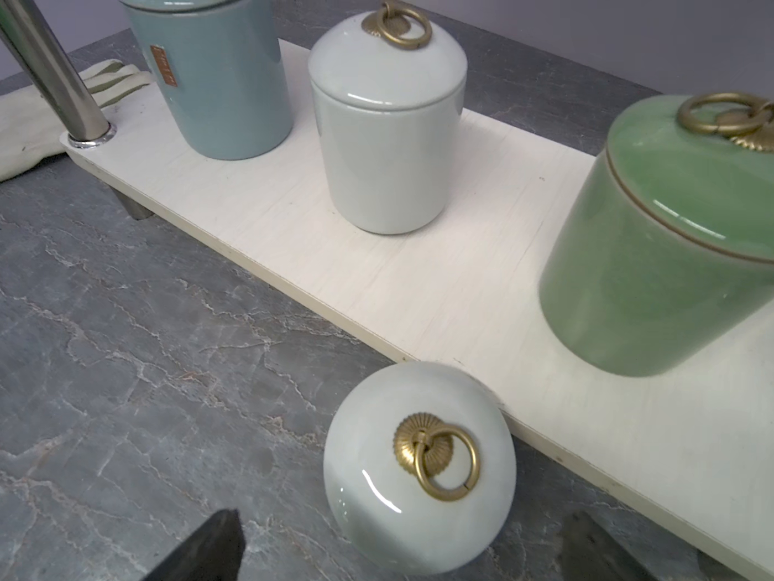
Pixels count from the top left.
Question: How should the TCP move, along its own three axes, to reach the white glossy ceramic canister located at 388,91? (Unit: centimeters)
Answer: 0.5 to the left, 10.0 up and 12.0 forward

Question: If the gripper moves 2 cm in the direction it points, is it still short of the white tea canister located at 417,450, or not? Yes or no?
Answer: yes

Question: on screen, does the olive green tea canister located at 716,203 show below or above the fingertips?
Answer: above

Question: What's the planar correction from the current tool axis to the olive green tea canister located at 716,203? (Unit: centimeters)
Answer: 9.7 to the right and 6.8 up

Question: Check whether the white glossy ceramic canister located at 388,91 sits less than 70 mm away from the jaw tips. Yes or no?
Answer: no

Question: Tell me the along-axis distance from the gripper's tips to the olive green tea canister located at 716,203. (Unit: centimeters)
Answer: 5.5

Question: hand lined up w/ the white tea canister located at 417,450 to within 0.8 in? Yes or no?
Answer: yes

